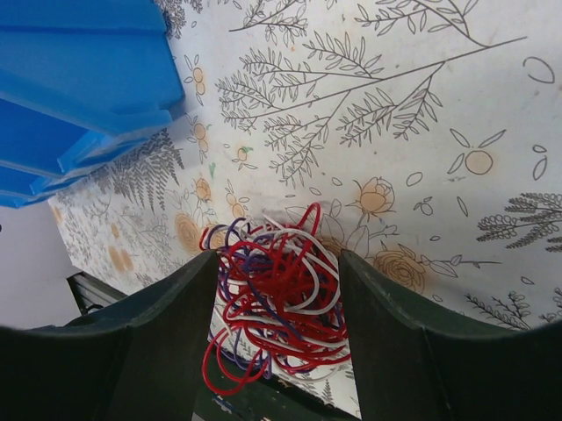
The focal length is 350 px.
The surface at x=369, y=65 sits 142 mm from the camera.
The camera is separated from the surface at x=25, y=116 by 273 mm.
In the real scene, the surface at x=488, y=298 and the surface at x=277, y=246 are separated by 94 mm, point to point.
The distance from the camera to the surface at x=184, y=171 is 266 mm.
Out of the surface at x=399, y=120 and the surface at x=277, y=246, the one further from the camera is the surface at x=277, y=246.
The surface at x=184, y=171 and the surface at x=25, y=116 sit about 139 mm from each other.
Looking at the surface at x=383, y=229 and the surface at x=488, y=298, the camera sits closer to the surface at x=488, y=298.
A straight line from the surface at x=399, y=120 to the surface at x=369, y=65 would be 26 mm long.
